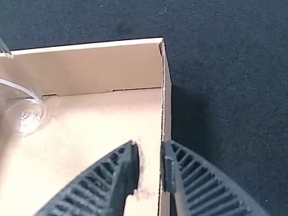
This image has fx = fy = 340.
**What distance separates point [35, 134] from point [261, 74] (inches)?**
About 7.8 inches

**Which is further off, point [97, 12] or point [263, 192]?**
Point [97, 12]

**Tell me which of point [218, 117] and point [8, 4] sits nearer to the lens.**
Point [218, 117]

